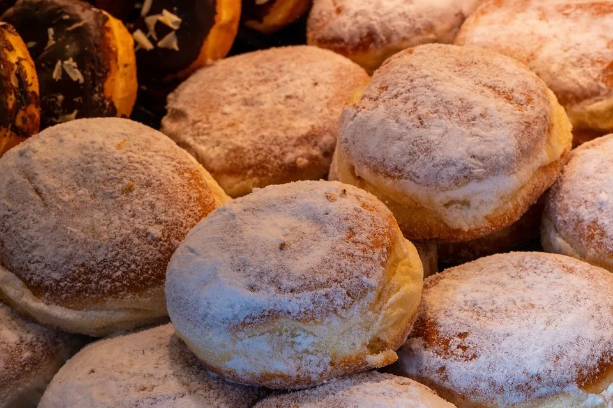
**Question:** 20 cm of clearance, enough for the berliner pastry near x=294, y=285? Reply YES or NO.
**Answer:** YES.

